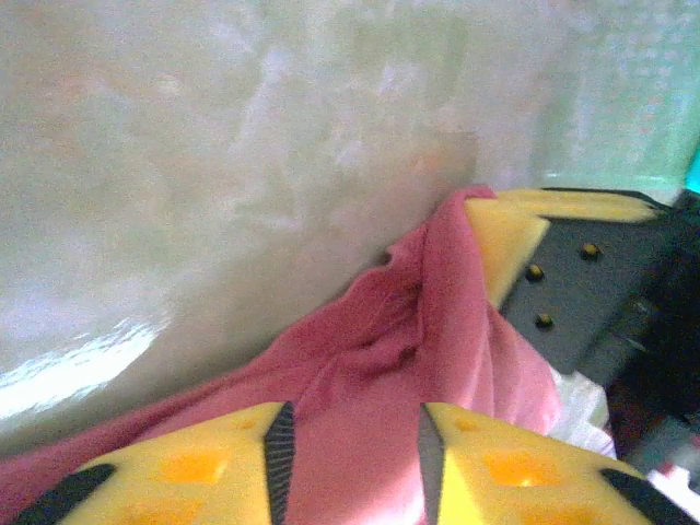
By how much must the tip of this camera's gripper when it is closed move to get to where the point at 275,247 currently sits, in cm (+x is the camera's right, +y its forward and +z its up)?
(-2.5, 4.0, 3.4)

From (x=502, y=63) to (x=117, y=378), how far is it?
16.9 centimetres

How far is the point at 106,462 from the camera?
0.065 metres

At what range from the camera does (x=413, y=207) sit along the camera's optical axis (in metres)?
0.165

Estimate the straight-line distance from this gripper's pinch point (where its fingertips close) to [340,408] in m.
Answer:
0.058

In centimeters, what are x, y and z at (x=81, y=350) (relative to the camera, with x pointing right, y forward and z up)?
(-7.1, 11.3, -2.3)

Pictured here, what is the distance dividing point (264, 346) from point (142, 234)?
5.8cm

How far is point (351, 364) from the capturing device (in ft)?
0.531

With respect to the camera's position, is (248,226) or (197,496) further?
(248,226)

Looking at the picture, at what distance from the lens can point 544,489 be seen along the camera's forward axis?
0.194 ft

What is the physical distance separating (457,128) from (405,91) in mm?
31

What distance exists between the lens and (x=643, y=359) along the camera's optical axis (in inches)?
5.33

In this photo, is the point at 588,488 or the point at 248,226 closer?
the point at 588,488

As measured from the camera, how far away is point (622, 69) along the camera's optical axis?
212mm

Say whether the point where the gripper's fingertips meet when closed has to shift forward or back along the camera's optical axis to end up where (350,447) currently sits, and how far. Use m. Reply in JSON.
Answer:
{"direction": "forward", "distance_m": 0.039}

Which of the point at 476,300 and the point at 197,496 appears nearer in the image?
the point at 197,496

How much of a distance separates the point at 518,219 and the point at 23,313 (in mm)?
140

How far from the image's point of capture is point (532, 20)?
0.161 meters

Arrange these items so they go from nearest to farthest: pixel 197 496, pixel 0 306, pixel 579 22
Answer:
pixel 197 496 → pixel 0 306 → pixel 579 22

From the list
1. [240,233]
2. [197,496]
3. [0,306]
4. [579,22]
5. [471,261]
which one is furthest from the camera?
[579,22]

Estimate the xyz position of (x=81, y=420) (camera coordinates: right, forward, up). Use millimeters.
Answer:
(-76, 120, -45)

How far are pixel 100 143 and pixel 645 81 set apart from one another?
0.871 ft

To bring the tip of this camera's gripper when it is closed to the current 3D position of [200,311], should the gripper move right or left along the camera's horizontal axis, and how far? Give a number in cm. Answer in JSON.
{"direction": "left", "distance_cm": 4.6}

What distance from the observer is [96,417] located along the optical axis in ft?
0.403

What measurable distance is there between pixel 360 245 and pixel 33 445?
11.3 centimetres

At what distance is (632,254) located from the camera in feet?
0.408

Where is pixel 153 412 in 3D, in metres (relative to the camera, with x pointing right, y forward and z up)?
(-0.058, 0.126, -0.045)
